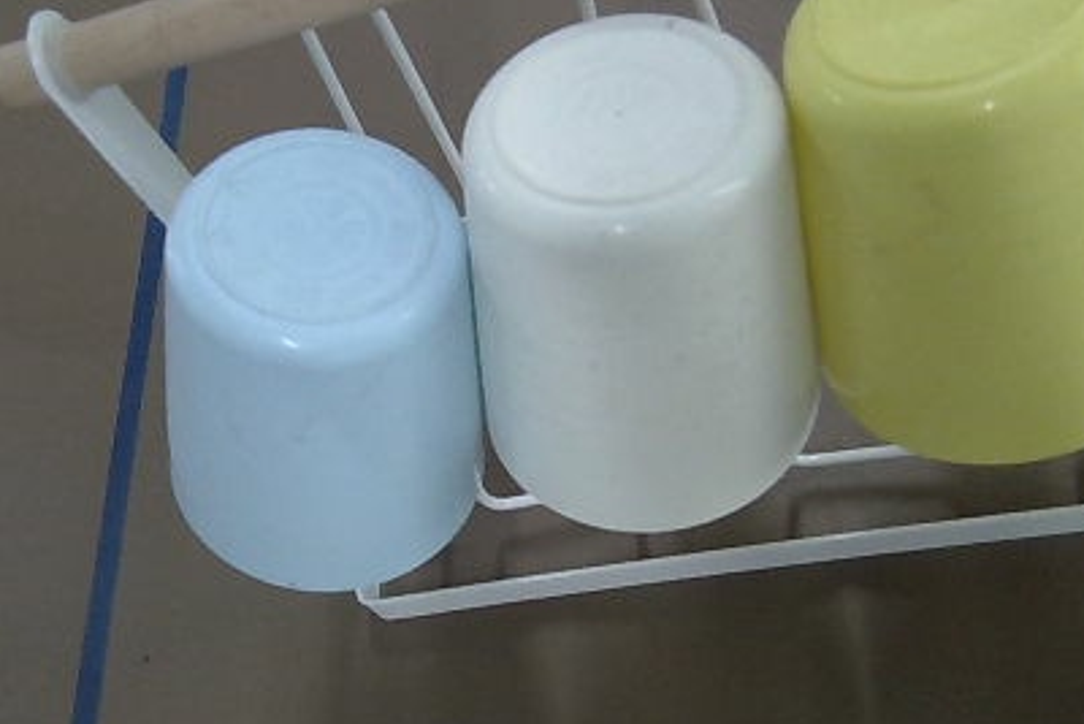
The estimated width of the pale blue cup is 6 cm.
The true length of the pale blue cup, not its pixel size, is 10 cm.
